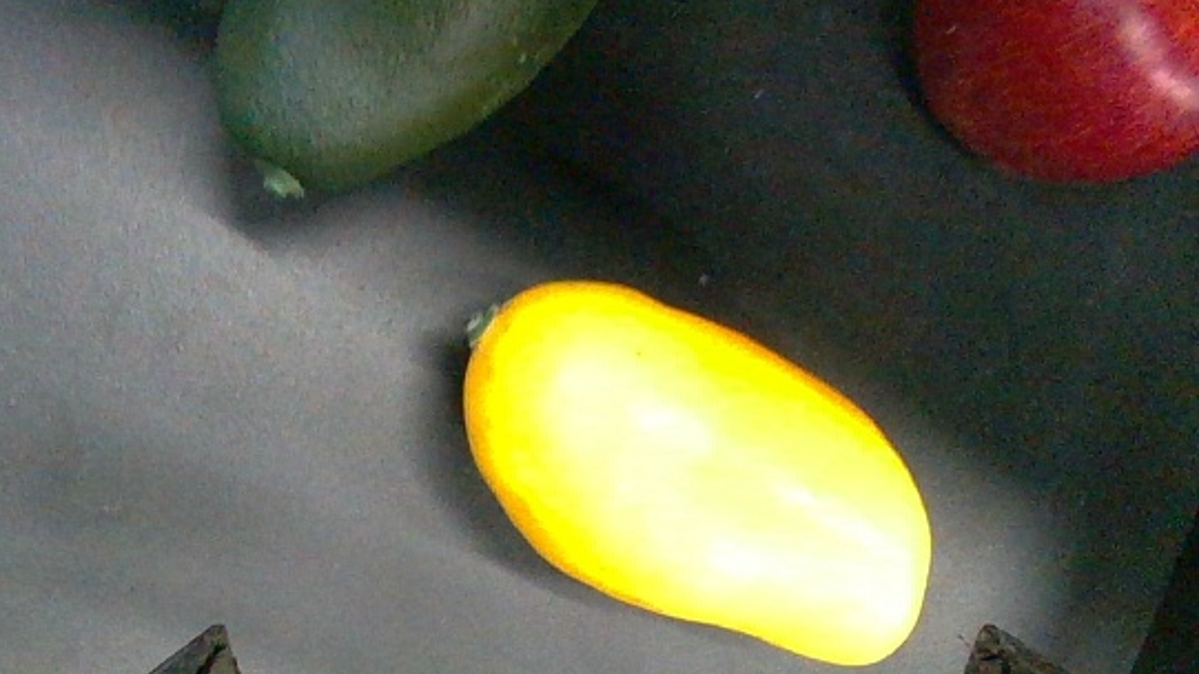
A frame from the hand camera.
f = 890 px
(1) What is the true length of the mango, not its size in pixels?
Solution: Estimated 0.106m.
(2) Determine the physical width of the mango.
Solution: 0.059m, roughly.
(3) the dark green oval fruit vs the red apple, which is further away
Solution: The red apple is farther.
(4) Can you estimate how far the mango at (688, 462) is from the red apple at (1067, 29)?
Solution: About 0.120m, straight-line.
